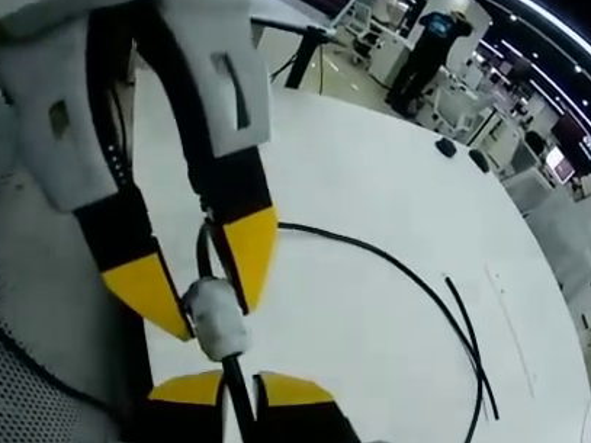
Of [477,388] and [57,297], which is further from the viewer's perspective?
[477,388]

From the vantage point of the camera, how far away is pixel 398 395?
0.264 meters

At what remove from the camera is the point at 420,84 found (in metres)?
3.431

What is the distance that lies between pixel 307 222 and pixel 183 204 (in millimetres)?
142

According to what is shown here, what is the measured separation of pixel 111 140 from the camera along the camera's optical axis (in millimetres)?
81

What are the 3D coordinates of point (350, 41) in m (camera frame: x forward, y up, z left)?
(4.405, 2.958, -1.017)

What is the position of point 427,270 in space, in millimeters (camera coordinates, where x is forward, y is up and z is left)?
(409, -67, -192)

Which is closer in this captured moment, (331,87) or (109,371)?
(109,371)

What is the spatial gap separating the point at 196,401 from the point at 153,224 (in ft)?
0.735

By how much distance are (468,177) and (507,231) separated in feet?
0.619

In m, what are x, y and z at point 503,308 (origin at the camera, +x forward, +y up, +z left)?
(0.461, -0.151, -0.396)

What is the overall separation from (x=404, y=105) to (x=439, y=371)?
3.928m

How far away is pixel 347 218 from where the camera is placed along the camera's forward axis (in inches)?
15.56

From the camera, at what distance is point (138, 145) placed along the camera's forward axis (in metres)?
0.320

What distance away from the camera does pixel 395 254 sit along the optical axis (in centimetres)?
39.6

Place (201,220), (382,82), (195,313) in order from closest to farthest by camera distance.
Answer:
(195,313) < (201,220) < (382,82)

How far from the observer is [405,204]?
1.620 ft

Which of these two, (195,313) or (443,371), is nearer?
(195,313)

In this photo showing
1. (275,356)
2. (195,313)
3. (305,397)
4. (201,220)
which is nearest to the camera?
(305,397)

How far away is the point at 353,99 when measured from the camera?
308.9cm

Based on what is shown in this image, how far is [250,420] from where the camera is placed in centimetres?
9.2

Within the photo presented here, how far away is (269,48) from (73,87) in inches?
88.75

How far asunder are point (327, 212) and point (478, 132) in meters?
3.904
